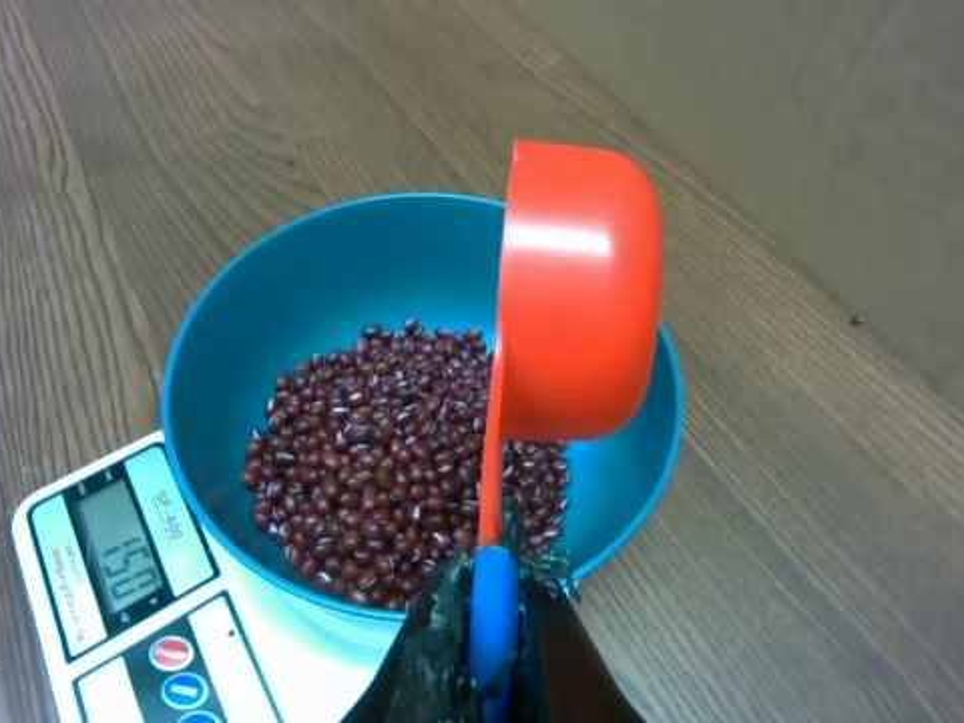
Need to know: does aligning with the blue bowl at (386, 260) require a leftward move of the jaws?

Yes

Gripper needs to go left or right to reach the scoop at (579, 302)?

Right

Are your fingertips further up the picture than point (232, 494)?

No

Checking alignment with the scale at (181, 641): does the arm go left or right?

Left

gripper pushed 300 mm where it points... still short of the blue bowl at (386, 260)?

No

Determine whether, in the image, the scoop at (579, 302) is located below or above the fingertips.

Above

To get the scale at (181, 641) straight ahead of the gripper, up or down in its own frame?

Down

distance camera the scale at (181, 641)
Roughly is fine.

233 mm

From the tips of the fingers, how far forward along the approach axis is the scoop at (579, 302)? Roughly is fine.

29 mm

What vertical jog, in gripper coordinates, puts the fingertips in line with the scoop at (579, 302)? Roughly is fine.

35 mm up

